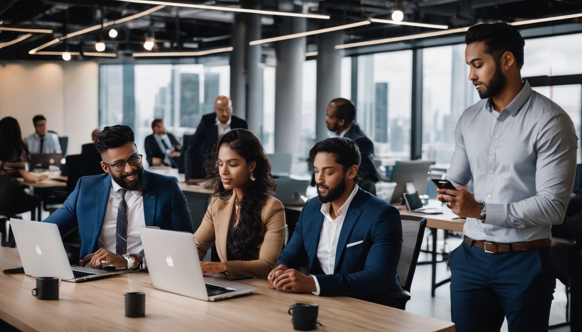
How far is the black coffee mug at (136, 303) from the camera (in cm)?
210.7
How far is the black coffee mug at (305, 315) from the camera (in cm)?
193.5
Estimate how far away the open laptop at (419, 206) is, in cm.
514.8
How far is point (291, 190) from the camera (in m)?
5.40
